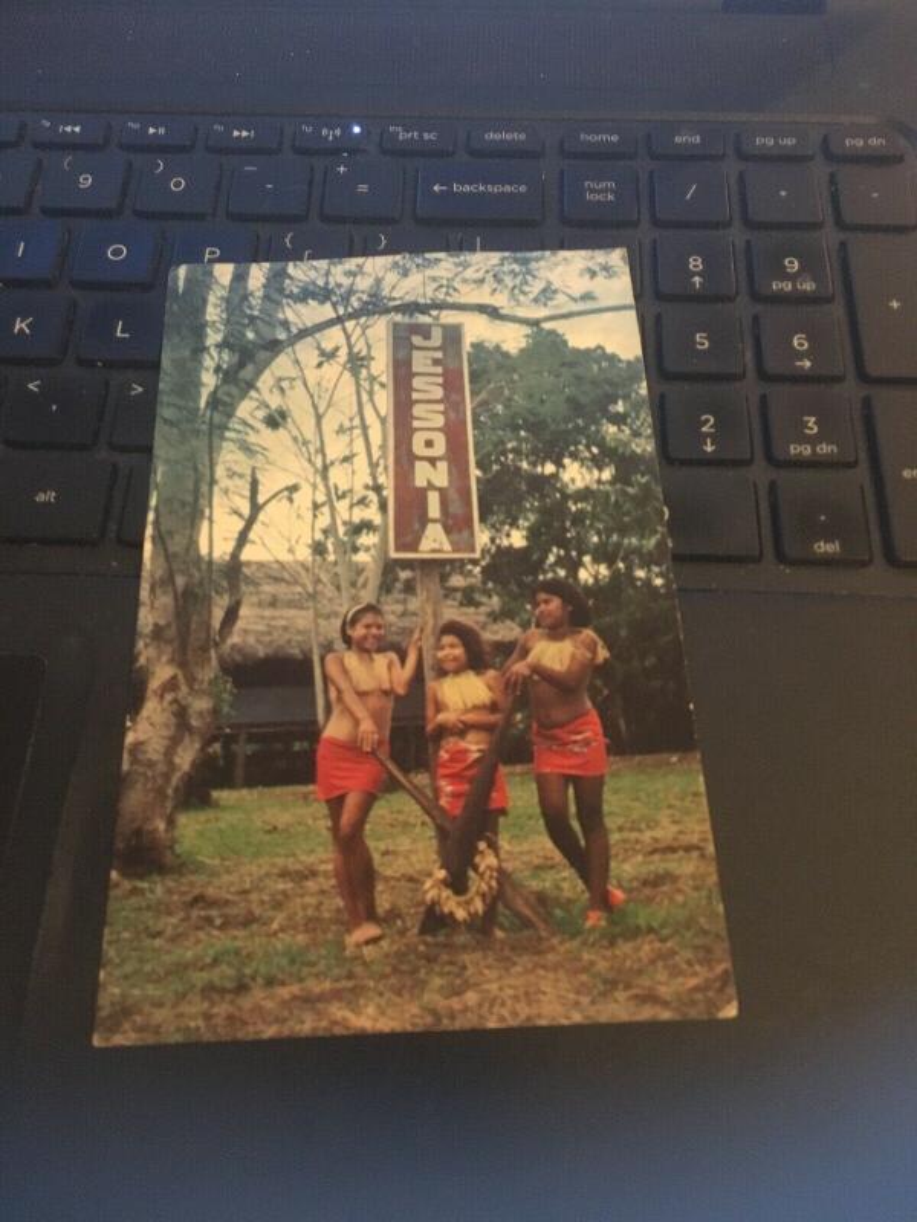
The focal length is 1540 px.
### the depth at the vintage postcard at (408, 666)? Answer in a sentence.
The vintage postcard at (408, 666) is at a depth of 0.264 m.

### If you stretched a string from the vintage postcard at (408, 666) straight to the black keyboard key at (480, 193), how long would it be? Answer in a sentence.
Between the vintage postcard at (408, 666) and the black keyboard key at (480, 193), the distance is 0.102 m.

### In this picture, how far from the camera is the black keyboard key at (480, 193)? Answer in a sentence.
The z-distance from the camera to the black keyboard key at (480, 193) is 0.305 m.

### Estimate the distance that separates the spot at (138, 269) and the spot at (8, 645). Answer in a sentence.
The Euclidean distance from the spot at (138, 269) to the spot at (8, 645) measures 0.079 m.

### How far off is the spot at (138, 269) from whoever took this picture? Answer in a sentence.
Measured from the camera, the spot at (138, 269) is 0.295 m away.

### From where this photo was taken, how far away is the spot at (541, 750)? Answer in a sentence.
Measured from the camera, the spot at (541, 750) is 0.258 m away.

